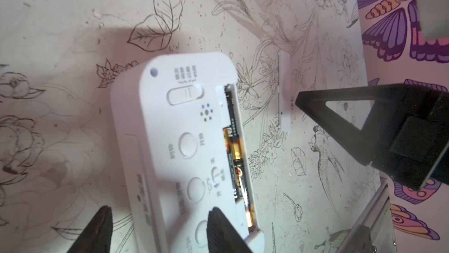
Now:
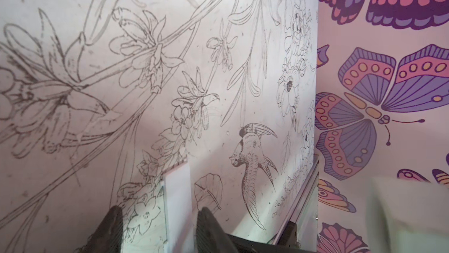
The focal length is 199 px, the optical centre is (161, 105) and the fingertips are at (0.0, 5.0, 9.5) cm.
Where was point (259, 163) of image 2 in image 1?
[328, 157]
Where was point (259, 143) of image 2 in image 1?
[326, 141]
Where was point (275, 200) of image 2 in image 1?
[345, 196]
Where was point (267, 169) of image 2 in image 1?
[335, 165]
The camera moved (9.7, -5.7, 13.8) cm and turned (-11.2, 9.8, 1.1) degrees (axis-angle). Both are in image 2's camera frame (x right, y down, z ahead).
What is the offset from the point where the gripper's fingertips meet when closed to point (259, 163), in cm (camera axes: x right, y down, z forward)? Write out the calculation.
Match in image 1: (328, 157)
Lens distortion: small
Without the rotation = (328, 157) rotated by (11.2, -9.8, -1.1) degrees = (274, 111)
Disparity in y = 111 - 163 = -52 px
Pixels from centre = 111 - 105 = 6 px
Depth = (focal length × move down - pixels from centre × move ahead) / disparity = (199 × (-5.7) - 6 × 13.8) / (-52) = (-1134.3 - 82.8) / (-52) = -1217.1 / (-52) = 23.4 cm
Right of the camera ≈ 11.5 cm
Down from the camera ≈ 6.3 cm
Offset = (right, down, depth) - fingertips = (11.5, 6.3, 23.4) - (0.0, 5.0, 9.5) = (11.5, 1.3, 13.9) cm
Between the fingers? no
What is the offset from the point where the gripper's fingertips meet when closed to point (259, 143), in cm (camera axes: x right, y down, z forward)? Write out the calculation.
Match in image 1: (326, 141)
Lens distortion: small
Without the rotation = (326, 141) rotated by (11.2, -9.8, -1.1) degrees = (274, 97)
Disparity in y = 97 - 143 = -46 px
Pixels from centre = 97 - 105 = -8 px
Depth = (focal length × move down - pixels from centre × move ahead) / disparity = (199 × (-5.7) - (-8) × 13.8) / (-46) = (-1134.3 - (-110.4)) / (-46) = -1023.9 / (-46) = 22.3 cm
Right of the camera ≈ 10.9 cm
Down from the camera ≈ 3.9 cm
Offset = (right, down, depth) - fingertips = (10.9, 3.9, 22.3) - (0.0, 5.0, 9.5) = (10.9, -1.1, 12.8) cm
Between the fingers? no
